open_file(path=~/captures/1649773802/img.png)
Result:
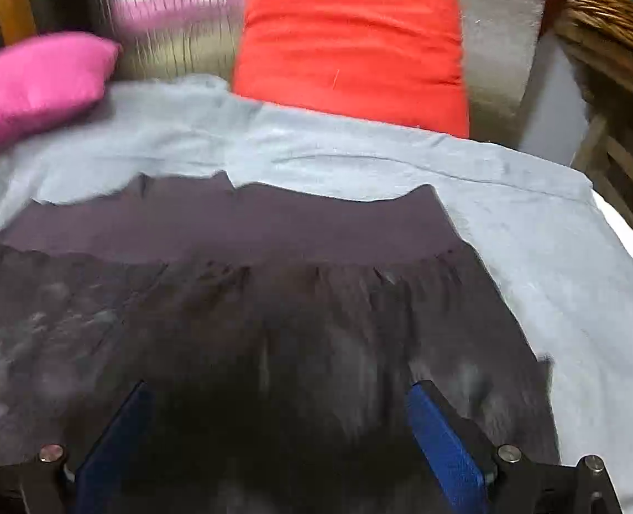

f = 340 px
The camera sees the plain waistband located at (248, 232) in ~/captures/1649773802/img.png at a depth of 25 cm.
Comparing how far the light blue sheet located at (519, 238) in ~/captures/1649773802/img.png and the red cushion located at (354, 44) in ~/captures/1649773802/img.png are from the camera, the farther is the red cushion.
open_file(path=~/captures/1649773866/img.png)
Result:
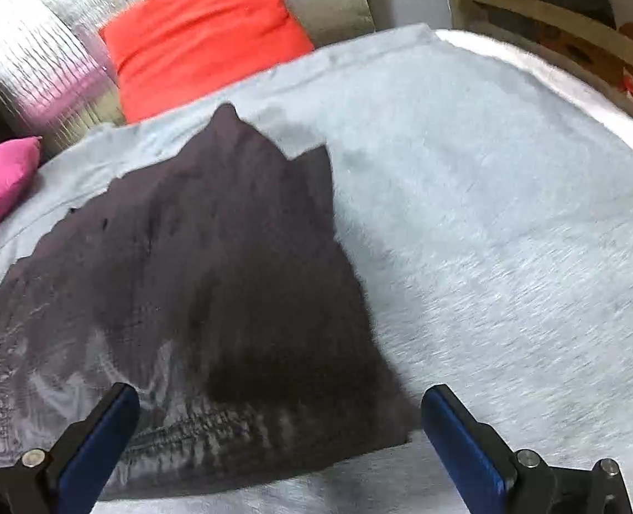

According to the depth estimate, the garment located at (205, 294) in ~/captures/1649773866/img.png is 16 cm from the camera.
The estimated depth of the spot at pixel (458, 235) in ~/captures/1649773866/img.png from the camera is 20 cm.
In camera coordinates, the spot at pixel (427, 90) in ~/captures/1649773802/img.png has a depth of 46 cm.
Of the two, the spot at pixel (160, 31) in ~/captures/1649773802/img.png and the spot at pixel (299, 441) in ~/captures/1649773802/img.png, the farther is the spot at pixel (160, 31) in ~/captures/1649773802/img.png.
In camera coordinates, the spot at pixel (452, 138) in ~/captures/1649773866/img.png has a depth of 25 cm.
